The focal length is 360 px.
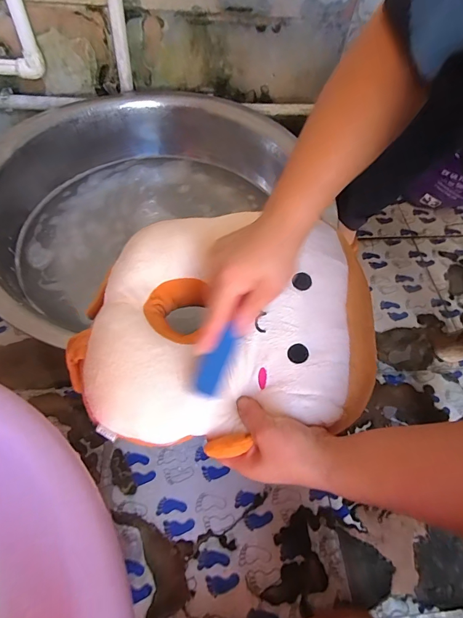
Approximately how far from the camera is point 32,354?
570 mm

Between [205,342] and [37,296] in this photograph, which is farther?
[37,296]

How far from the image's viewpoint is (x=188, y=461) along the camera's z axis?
19.43 inches

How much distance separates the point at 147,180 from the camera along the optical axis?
2.401 ft

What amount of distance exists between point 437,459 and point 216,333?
0.634 ft

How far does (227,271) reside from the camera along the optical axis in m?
0.307

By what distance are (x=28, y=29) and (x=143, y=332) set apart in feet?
2.171

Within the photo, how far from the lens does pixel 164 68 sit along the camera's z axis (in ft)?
2.429

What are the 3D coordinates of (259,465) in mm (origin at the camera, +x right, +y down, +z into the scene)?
(24, 137, 312)

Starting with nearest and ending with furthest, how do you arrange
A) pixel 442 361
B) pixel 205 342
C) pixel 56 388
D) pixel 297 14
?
pixel 205 342, pixel 56 388, pixel 442 361, pixel 297 14

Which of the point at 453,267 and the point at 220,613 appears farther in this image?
the point at 453,267

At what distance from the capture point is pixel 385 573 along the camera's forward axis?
432 millimetres

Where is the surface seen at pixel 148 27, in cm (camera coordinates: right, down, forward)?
(-16.0, -53.9, 68.6)

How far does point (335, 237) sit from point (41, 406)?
47.2 cm

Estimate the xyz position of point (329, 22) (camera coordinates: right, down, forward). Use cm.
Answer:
(19.3, -56.7, 70.9)

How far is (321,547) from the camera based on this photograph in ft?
1.452

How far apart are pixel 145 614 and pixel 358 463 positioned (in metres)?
0.316

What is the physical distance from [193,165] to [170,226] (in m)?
0.386

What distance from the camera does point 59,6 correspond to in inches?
25.66

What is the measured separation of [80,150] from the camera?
2.303ft

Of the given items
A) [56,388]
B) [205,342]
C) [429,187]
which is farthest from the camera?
[429,187]

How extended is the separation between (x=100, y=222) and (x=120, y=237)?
51 mm

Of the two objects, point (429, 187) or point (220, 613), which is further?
point (429, 187)
